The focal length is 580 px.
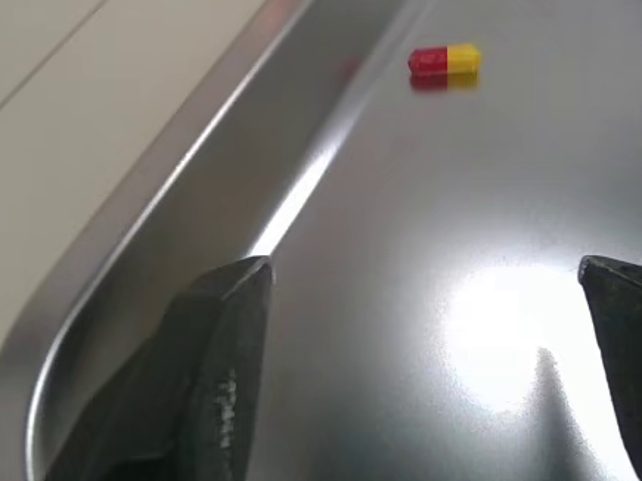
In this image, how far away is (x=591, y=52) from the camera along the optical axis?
0.510ft

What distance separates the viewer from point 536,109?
150 millimetres

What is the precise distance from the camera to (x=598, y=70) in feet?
0.498

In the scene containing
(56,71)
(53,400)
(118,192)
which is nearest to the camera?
(53,400)

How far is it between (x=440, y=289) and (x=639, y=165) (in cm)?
6.0

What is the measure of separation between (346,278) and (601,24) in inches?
4.20

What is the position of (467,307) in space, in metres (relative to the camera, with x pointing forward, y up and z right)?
(0.128, -0.015, 0.033)

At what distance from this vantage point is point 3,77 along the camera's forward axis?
0.199 m

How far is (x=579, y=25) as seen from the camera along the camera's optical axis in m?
0.160

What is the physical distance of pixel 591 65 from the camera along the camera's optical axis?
153mm

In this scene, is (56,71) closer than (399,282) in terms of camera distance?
No

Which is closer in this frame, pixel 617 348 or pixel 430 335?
pixel 617 348

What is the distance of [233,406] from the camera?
7.7 centimetres

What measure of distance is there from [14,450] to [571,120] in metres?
0.143

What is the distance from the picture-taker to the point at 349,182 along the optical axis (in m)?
0.149

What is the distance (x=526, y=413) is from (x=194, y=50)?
144 millimetres

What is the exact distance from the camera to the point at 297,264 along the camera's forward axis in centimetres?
14.0

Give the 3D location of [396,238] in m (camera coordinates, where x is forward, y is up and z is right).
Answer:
(0.139, 0.001, 0.019)

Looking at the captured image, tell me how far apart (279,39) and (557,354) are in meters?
0.098

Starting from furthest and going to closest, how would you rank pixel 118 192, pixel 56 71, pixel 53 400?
pixel 56 71
pixel 118 192
pixel 53 400

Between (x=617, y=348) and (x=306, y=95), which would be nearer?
(x=617, y=348)

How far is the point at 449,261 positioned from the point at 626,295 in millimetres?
51

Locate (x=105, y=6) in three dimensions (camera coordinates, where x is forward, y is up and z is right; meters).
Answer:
(0.205, 0.081, -0.074)
